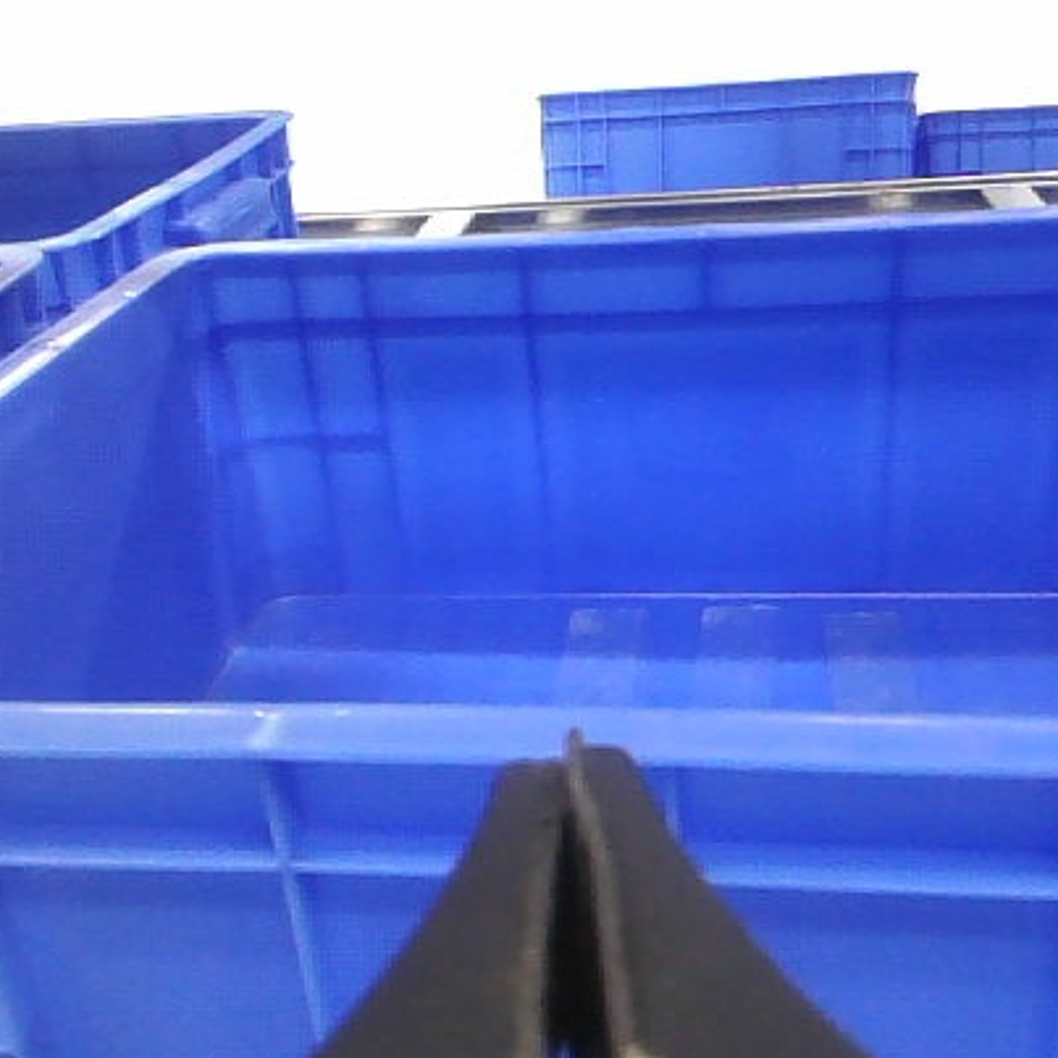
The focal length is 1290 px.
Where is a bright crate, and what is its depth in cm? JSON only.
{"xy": [820, 127], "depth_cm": 147.2}
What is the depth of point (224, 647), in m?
0.534
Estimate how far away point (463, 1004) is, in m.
0.075
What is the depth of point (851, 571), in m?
0.536
